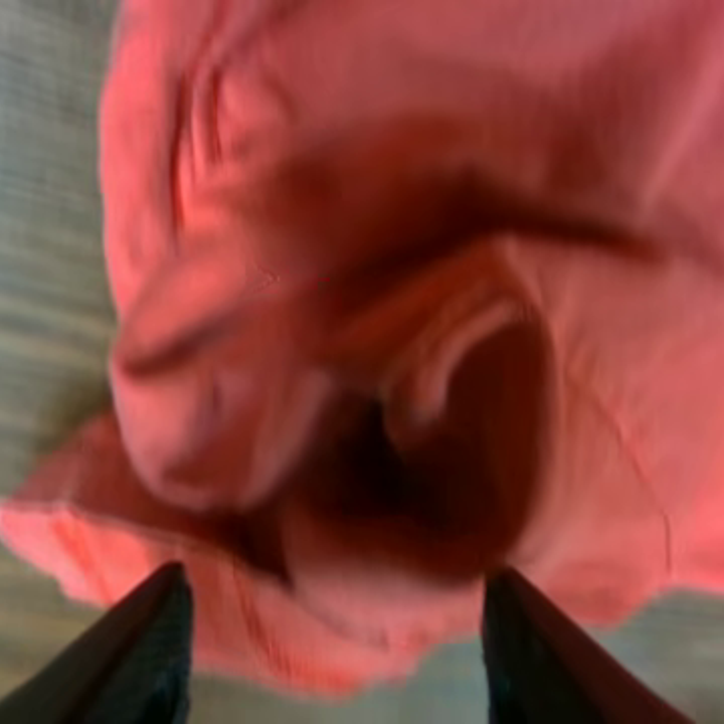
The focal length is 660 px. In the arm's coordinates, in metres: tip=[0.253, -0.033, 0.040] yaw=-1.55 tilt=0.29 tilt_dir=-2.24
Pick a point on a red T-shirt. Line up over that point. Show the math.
Red T-shirt: pixel (546, 250)
Spot straight below the gripper: (295, 431)
Gap right in the picture: about 0.051 m
Gap up in the picture: about 0.028 m
Picture right, in the arm's axes = (cos(yaw), sin(yaw)) = (cos(-1.55), sin(-1.55)) = (0.021, -1.000)
Picture up, in the arm's axes = (-sin(yaw), cos(yaw)) = (1.000, 0.021)
Move = gap right * picture right + gap up * picture up = 0.051 * (0.021, -1.000) + 0.028 * (1.000, 0.021) = (0.029, -0.050) m
Goal = tip + move = (0.253, -0.033) + (0.029, -0.050) = (0.282, -0.083) m
Distance to move = sqrt(0.029^2 + (-0.050)^2) = 0.058 m
Lined up before the move (within 0.02 m)? 0.058 >= 0.02, so no
